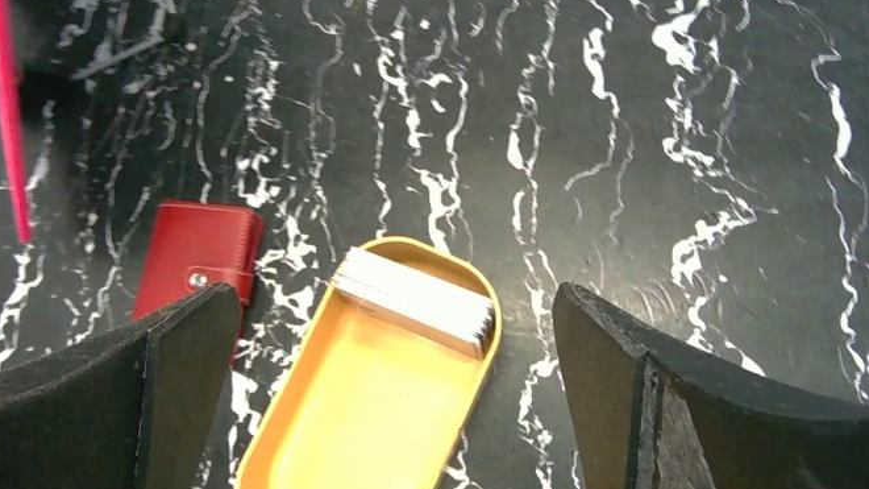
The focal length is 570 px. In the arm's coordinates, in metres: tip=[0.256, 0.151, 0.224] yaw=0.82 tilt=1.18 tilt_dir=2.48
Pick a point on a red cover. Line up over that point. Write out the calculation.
Red cover: pixel (204, 243)
Where the gripper would land: (470, 352)
Offset right in the image ≈ -0.174 m
Offset up in the image ≈ 0.075 m
Image right, in the arm's axes = (cos(yaw), sin(yaw)) = (cos(0.82), sin(0.82)) = (0.682, 0.731)
Image up, in the arm's axes = (-sin(yaw), cos(yaw)) = (-0.731, 0.682)
Move = offset right × image right + offset up × image up = -0.174 × (0.682, 0.731) + 0.075 × (-0.731, 0.682) = (-0.173, -0.076) m
New position = tip + move = (0.256, 0.151) + (-0.173, -0.076) = (0.083, 0.075) m
Distance to move = √((-0.173)² + (-0.076)²) = 0.189 m
Already lined up (within 0.02 m)? 0.189 ≥ 0.02, so no
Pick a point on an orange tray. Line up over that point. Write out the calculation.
Orange tray: pixel (352, 447)
Where the gripper would land: (470, 352)
Offset right in the image ≈ -0.077 m
Offset up in the image ≈ -0.053 m
Image right, in the arm's axes = (cos(yaw), sin(yaw)) = (cos(0.82), sin(0.82)) = (0.682, 0.731)
Image up, in the arm's axes = (-sin(yaw), cos(yaw)) = (-0.731, 0.682)
Move = offset right × image right + offset up × image up = -0.077 × (0.682, 0.731) + (-0.053) × (-0.731, 0.682) = (-0.014, -0.092) m
New position = tip + move = (0.256, 0.151) + (-0.014, -0.092) = (0.242, 0.059) m
Distance to move = √((-0.014)² + (-0.092)²) = 0.093 m
Already lined up (within 0.02 m)? 0.093 ≥ 0.02, so no
